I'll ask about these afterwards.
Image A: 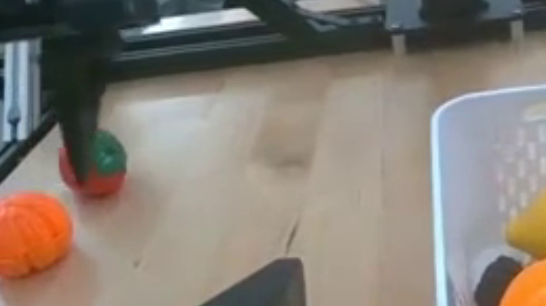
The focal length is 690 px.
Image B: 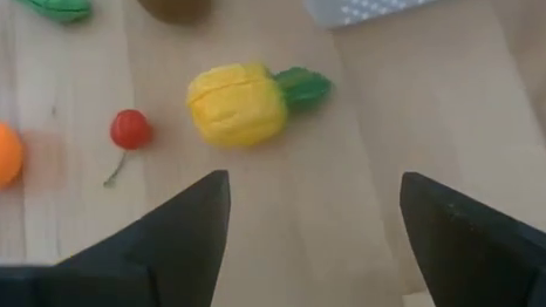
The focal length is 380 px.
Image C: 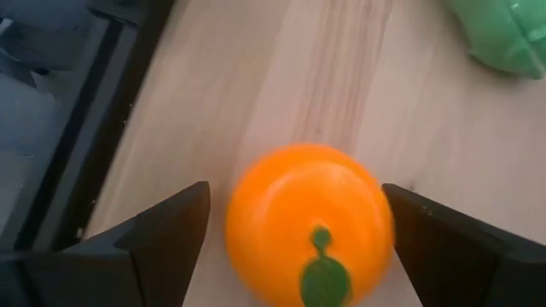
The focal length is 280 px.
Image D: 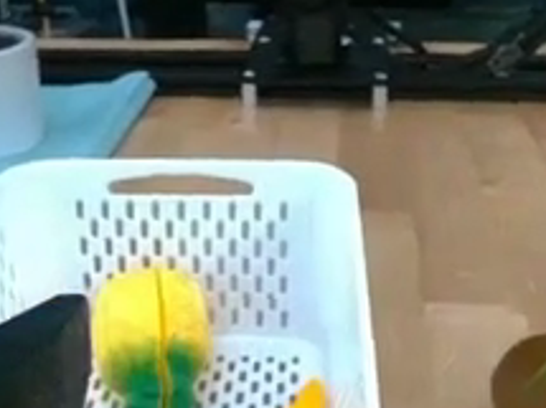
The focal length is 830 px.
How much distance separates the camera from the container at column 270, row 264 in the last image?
Looks like 35.6 centimeters.

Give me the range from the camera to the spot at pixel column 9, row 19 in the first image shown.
Estimated at 36.0 centimeters.

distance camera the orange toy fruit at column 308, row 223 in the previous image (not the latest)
Roughly 7.7 centimeters from the viewpoint.

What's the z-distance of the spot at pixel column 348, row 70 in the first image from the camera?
It's 60.1 centimeters away.

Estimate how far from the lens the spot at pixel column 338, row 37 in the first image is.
The camera is 63.3 centimeters from the spot at pixel column 338, row 37 in the first image.

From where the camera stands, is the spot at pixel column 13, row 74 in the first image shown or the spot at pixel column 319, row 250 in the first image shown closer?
That would be the spot at pixel column 319, row 250 in the first image shown.

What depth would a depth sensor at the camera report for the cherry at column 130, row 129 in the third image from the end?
24.3 centimeters.

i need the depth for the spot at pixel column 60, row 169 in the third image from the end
Close to 27.4 centimeters.

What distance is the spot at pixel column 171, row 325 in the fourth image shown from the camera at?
Approximately 31.2 centimeters.

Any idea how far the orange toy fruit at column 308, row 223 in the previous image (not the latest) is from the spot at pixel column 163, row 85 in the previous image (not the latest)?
Close to 9.0 centimeters.

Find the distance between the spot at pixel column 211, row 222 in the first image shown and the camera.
It's 43.4 centimeters away.

